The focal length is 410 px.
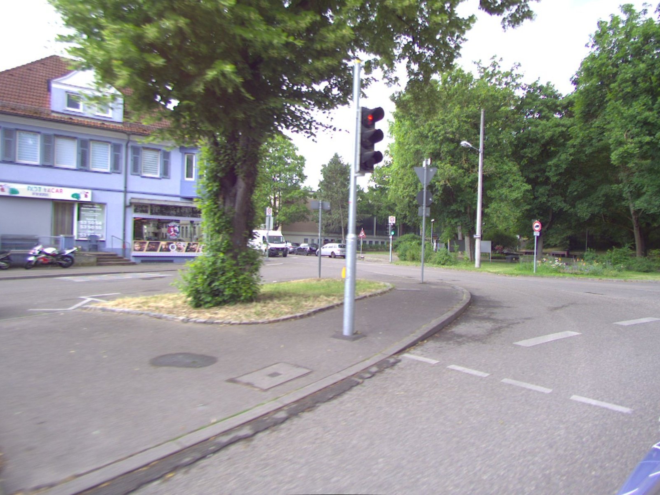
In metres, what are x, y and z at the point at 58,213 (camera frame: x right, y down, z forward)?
(-14.60, -1.78, 22.29)

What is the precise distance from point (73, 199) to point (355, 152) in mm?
21417

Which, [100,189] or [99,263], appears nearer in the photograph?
[99,263]

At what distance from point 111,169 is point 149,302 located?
1752 cm

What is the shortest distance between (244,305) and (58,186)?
63.1ft

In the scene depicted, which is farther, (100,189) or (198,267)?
(100,189)

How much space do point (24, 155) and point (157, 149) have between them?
6.42 m

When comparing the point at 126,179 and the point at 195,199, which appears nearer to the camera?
the point at 195,199

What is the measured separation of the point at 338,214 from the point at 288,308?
4627 cm

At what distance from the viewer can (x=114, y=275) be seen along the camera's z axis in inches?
683

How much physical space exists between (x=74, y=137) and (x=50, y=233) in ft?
16.7

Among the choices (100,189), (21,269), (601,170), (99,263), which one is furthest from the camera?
(601,170)

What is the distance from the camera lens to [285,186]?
6112cm

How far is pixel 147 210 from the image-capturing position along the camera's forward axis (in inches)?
955

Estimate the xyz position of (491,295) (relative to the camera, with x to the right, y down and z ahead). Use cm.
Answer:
(465, 132, 1170)

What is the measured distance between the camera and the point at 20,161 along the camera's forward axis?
21.2 meters

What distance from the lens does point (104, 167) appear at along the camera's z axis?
76.4 ft

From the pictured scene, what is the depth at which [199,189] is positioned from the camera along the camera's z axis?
8.59 meters

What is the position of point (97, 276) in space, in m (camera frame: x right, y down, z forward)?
(-9.52, 1.14, 17.02)

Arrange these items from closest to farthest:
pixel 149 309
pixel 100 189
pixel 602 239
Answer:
1. pixel 149 309
2. pixel 100 189
3. pixel 602 239

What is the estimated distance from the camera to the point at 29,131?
21.3 meters

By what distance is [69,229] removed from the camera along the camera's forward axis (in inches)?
888

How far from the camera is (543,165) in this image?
1276 inches
